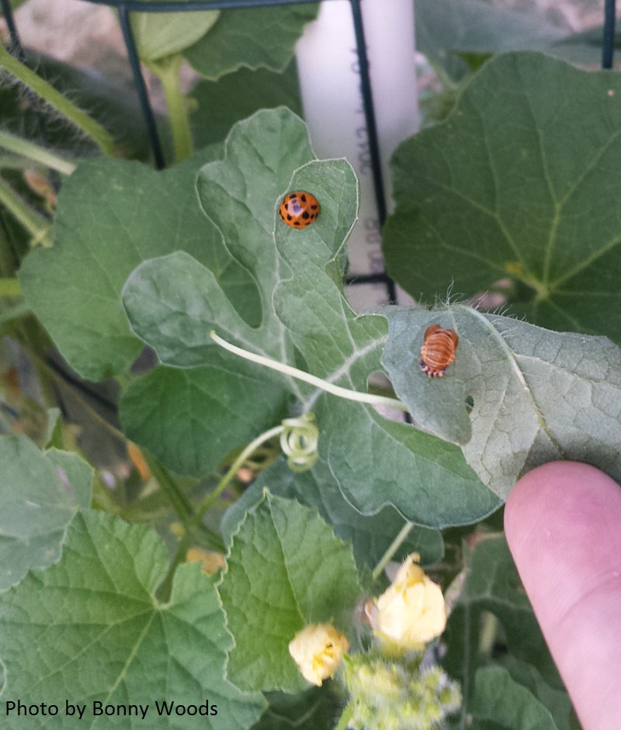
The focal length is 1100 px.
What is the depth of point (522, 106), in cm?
23.5
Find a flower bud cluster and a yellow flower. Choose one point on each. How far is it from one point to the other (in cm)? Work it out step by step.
Flower bud cluster: pixel (390, 660), depth ~ 19.0 cm
Yellow flower: pixel (410, 610), depth ~ 18.1 cm
Offset in the image plane ~ 1.1 cm
Depth offset = 19.0 - 18.1 = 0.9 cm
Total distance = sqrt(offset in the image plane**2 + depth offset**2) = sqrt(1.1**2 + 0.9**2) = 1.4 cm
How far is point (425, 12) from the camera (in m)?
0.313
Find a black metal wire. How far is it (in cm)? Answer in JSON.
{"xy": [140, 87], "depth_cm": 24.0}
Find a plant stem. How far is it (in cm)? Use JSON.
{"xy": [310, 378], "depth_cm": 20.0}
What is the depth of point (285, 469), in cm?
22.8
